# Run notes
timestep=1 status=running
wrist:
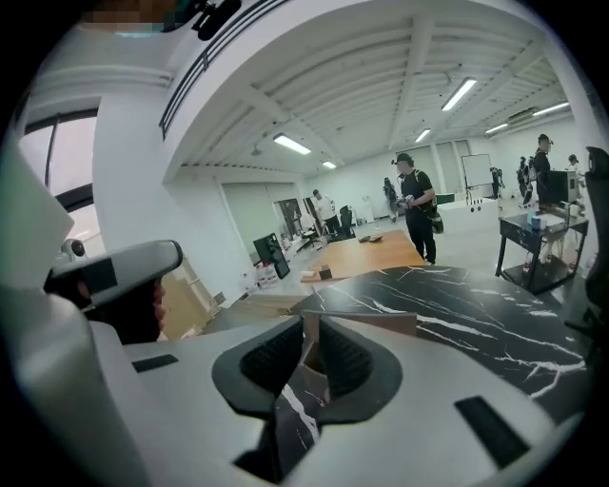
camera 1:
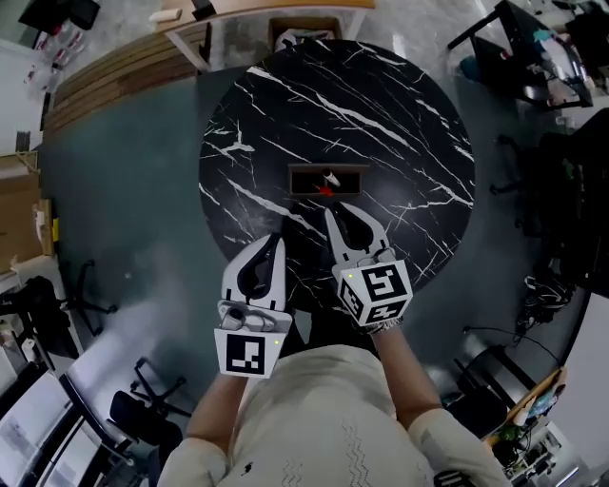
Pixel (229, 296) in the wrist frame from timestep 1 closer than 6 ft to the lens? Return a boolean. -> false
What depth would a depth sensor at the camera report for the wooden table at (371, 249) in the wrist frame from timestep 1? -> 4.8 ft
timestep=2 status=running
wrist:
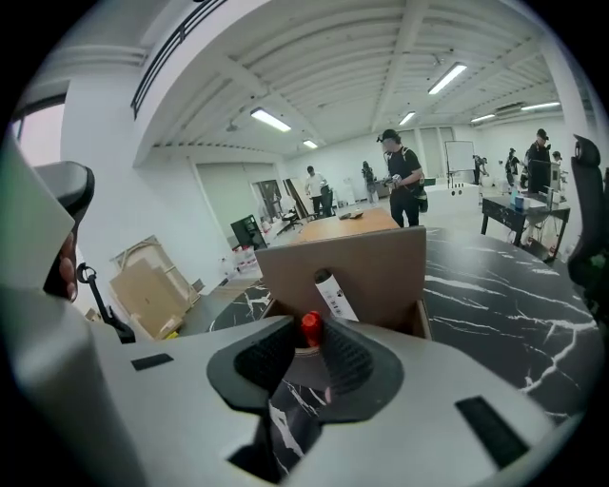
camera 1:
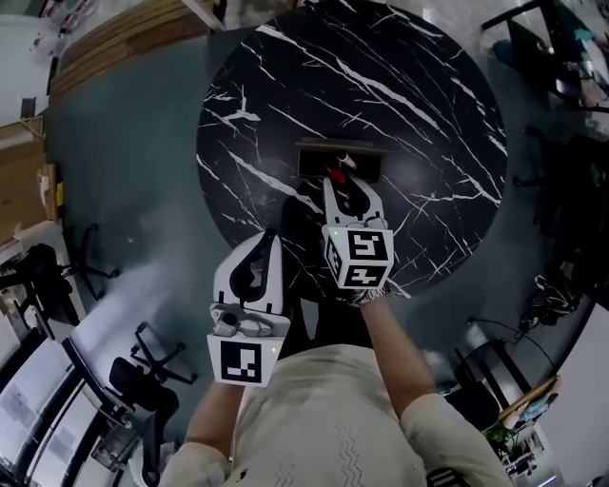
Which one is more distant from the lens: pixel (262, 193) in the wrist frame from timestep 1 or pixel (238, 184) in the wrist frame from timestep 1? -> pixel (262, 193) in the wrist frame from timestep 1
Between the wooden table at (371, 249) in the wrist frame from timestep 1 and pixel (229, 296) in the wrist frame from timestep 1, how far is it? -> 9.3 ft
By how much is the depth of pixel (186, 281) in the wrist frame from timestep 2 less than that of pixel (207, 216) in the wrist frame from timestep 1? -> 2.3 ft
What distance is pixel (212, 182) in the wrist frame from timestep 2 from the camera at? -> 9.4 ft
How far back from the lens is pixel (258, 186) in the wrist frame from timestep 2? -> 14.5 ft
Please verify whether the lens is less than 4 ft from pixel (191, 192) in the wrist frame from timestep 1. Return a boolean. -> false
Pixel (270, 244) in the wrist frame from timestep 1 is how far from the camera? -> 10.8 ft
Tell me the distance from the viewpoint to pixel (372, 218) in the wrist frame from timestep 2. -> 4.8 ft
